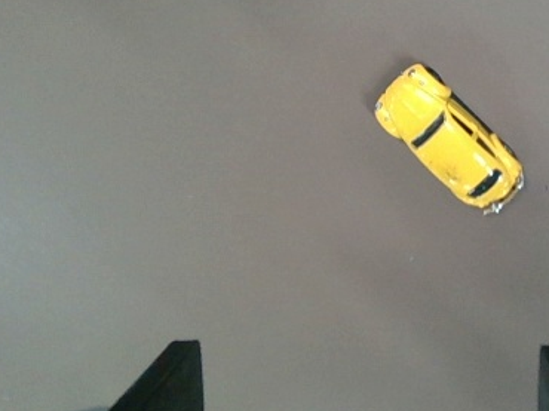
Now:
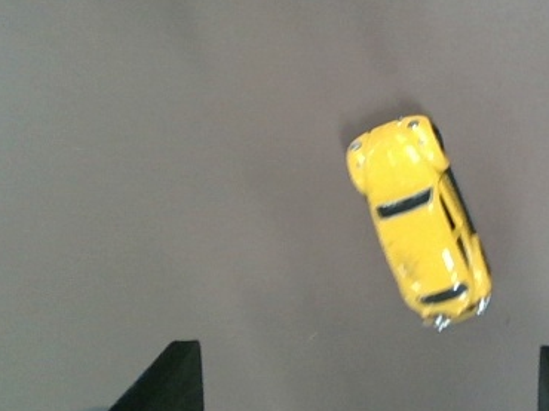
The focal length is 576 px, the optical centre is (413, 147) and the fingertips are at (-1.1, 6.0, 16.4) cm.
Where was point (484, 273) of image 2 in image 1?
[510, 157]
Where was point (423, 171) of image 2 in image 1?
[433, 103]
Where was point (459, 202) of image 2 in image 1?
[469, 114]
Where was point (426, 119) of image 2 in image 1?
[420, 65]
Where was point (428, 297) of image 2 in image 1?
[475, 190]
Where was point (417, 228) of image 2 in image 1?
[445, 143]
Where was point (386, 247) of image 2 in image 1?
[429, 166]
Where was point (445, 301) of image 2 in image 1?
[490, 188]
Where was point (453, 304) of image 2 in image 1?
[496, 188]
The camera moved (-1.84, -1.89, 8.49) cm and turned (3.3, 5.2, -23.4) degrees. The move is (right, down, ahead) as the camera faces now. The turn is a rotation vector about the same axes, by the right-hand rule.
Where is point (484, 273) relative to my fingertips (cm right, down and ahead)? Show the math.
Match in image 1: (510, 157)
Lens distortion: small
With the camera's turn undone = (510, 157) rotated by (-3.3, -5.2, 23.4) degrees = (440, 216)
Disparity in y = 216 - 273 = -57 px
Pixels from centre = 216 - 147 = 69 px
Depth = (focal length * move down - pixels from centre * move ahead) / disparity = (576 * (-1.89) - 69 * 8.49) / (-57) = (-1088.64 - 585.81) / (-57) = -1674.45 / (-57) = 29.4 cm
Right of the camera = (x - centre x) * depth / focal length = (484 - 413) * 29.4 / 576 = 3.6 cm
Down from the camera = (y - centre y) * depth / focal length = (273 - 147) * 29.4 / 576 = 6.4 cm
Offset = (right, down, depth) - fingertips = (3.6, 6.4, 29.4) - (-1.1, 6.0, 16.4) = (4.7, 0.4, 13.0) cm
Between the fingers? no
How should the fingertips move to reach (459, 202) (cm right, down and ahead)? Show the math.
Match in image 1: (469, 114)
Lens distortion: small
With the camera's turn undone = (469, 114) rotated by (-3.3, -5.2, 23.4) degrees = (420, 161)
Disparity in y = 161 - 202 = -41 px
Pixels from centre = 161 - 147 = 14 px
Depth = (focal length * move down - pixels from centre * move ahead) / disparity = (576 * (-1.89) - 14 * 8.49) / (-41) = (-1088.64 - 118.86) / (-41) = -1207.5 / (-41) = 29.5 cm
Right of the camera = (x - centre x) * depth / focal length = (459 - 413) * 29.5 / 576 = 2.4 cm
Down from the camera = (y - centre y) * depth / focal length = (202 - 147) * 29.5 / 576 = 2.8 cm
Offset = (right, down, depth) - fingertips = (2.4, 2.8, 29.5) - (-1.1, 6.0, 16.4) = (3.5, -3.2, 13.1) cm
Between the fingers? no
